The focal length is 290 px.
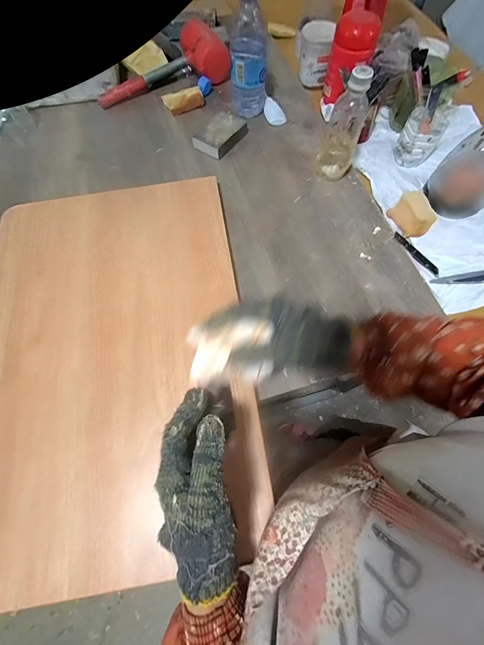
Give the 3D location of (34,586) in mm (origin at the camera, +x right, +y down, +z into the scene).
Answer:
(-221, 280, 303)

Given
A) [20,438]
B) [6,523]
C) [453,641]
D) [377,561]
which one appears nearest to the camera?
[453,641]

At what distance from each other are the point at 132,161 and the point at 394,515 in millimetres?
673

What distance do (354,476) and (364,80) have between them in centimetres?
50.1

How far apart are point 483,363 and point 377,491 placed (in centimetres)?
16.2

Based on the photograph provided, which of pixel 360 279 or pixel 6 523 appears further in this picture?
pixel 360 279

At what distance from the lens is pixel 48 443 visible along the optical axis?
357mm

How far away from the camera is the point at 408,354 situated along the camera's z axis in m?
0.28

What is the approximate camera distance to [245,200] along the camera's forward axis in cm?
52.8

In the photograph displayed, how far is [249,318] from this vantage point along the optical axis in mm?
282

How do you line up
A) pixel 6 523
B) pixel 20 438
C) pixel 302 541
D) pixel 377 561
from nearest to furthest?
pixel 377 561, pixel 302 541, pixel 6 523, pixel 20 438

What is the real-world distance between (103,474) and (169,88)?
76.8 cm

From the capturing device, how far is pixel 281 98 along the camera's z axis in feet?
2.08

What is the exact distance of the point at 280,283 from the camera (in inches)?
18.24

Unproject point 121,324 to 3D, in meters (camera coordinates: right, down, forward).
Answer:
(-0.176, 0.002, 0.417)

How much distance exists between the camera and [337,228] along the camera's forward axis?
50.3cm

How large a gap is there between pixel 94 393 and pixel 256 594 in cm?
28.6

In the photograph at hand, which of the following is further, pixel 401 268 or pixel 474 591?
pixel 401 268

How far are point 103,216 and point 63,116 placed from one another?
0.34m

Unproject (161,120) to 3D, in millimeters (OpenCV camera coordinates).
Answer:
(-174, -439, 618)

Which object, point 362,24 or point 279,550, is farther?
point 362,24

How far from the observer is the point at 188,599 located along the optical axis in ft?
0.71

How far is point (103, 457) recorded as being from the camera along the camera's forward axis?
349 mm
